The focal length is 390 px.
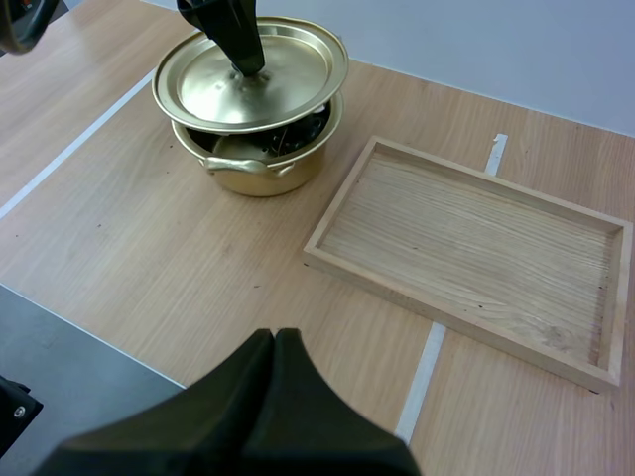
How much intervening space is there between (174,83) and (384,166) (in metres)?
0.219

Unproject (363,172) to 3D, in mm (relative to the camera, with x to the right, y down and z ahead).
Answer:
(46, -73, 409)

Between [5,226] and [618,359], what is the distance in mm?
567

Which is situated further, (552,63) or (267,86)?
(552,63)

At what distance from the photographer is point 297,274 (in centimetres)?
35.8

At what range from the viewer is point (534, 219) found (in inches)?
14.73

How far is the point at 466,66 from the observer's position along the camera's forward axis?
0.464 meters

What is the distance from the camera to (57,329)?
1.091 ft

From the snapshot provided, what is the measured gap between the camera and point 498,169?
1.376ft

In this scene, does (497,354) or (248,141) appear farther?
(248,141)

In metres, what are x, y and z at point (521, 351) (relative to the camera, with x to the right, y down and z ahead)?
(0.160, 0.088, 0.306)

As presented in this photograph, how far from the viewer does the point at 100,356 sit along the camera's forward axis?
320 mm

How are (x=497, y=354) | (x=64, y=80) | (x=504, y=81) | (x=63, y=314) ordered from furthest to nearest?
1. (x=64, y=80)
2. (x=504, y=81)
3. (x=63, y=314)
4. (x=497, y=354)

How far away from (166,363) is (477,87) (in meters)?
0.465

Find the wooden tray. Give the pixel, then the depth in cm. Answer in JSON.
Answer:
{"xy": [466, 239], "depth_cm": 36.5}

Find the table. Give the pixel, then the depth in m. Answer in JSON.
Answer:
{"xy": [150, 258], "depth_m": 0.368}

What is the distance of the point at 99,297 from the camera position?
0.348 m

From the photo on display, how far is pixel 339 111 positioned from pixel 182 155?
192mm

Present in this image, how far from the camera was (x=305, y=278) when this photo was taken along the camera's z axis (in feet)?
1.165
